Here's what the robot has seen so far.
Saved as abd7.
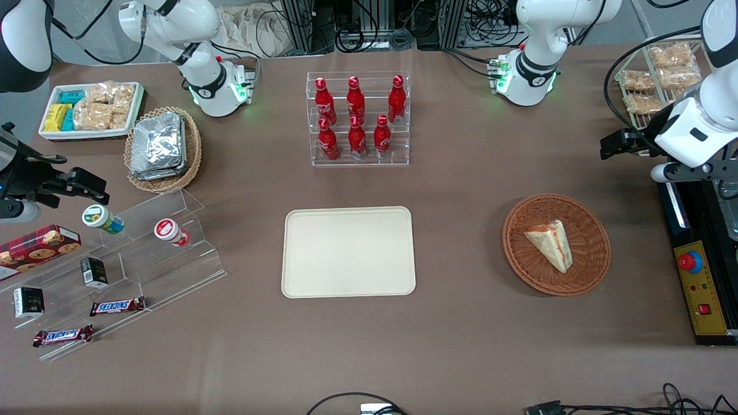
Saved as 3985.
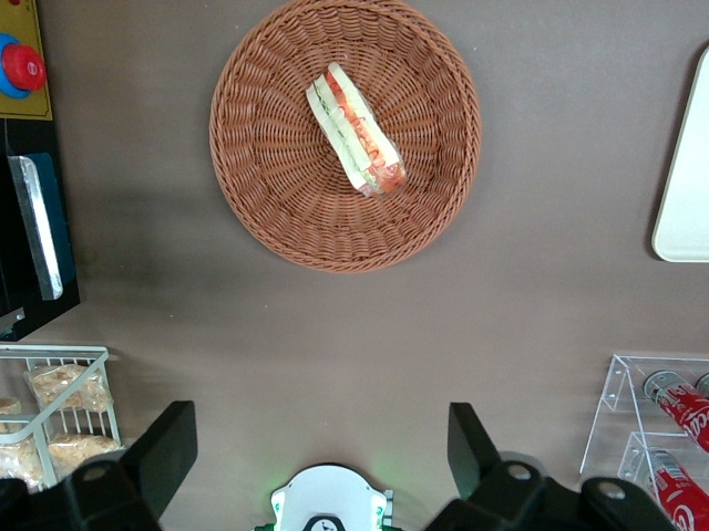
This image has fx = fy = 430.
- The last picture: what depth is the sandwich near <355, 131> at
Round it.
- 42 centimeters
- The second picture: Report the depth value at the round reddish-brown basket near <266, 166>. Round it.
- 52 centimeters
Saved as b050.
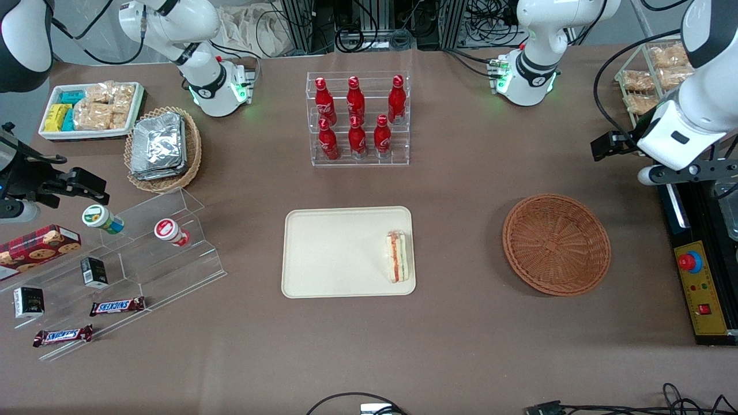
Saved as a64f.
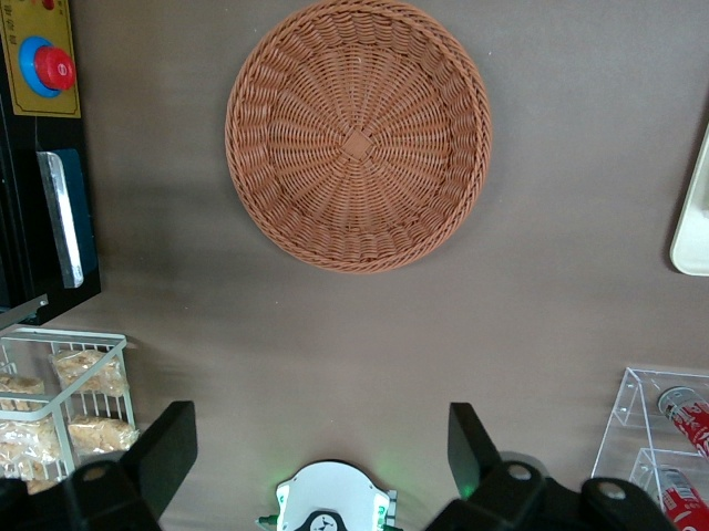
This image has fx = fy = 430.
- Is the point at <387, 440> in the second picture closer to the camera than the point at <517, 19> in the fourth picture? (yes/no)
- no
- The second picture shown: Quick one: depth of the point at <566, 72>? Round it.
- 48 centimeters
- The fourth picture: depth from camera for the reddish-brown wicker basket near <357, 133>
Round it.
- 51 centimeters
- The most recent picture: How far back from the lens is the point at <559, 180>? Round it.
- 52 centimeters
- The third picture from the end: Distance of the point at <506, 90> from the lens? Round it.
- 49 centimeters
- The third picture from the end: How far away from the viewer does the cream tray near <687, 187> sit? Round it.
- 53 centimeters
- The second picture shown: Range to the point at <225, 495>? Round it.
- 72 centimeters
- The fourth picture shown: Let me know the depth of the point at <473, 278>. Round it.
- 57 centimeters
